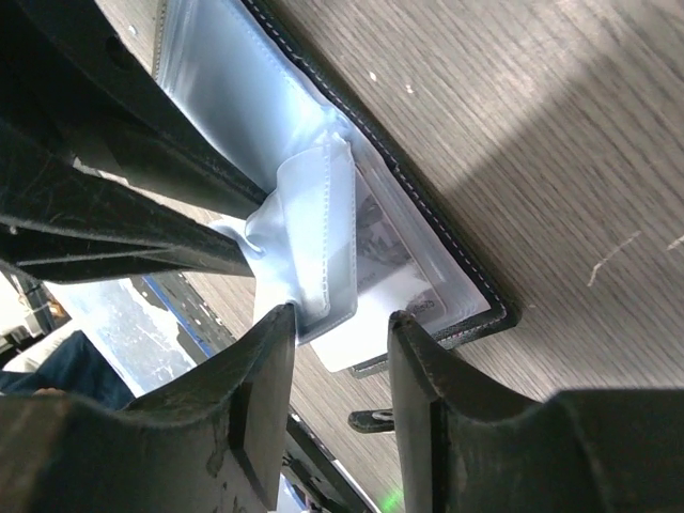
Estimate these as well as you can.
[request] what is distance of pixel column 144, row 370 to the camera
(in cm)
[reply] 58.4 cm
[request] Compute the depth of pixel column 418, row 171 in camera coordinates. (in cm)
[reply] 13.3 cm
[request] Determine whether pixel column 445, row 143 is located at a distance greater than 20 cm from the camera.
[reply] no
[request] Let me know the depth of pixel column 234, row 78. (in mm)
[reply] 156 mm
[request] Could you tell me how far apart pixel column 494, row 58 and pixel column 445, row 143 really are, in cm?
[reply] 2.6 cm
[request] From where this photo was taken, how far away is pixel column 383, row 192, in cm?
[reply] 13.7 cm
